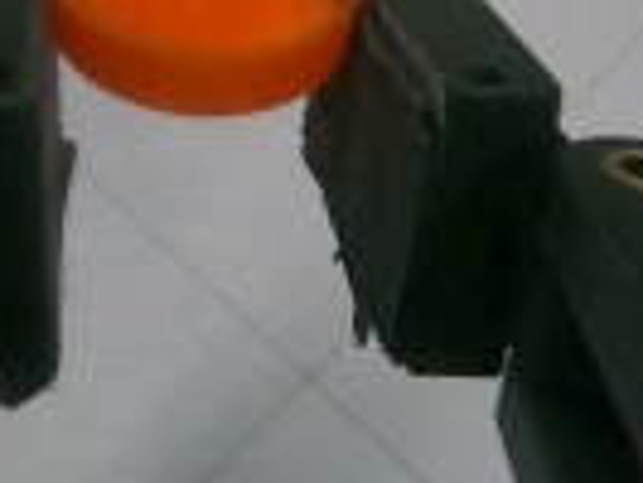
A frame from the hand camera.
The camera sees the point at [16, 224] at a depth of 8 cm.
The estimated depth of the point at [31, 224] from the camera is 8 cm.
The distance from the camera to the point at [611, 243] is 7 cm.
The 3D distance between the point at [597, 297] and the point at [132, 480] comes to 9 cm.
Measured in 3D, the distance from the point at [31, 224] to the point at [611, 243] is 4 cm.
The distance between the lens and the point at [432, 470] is 16 cm.
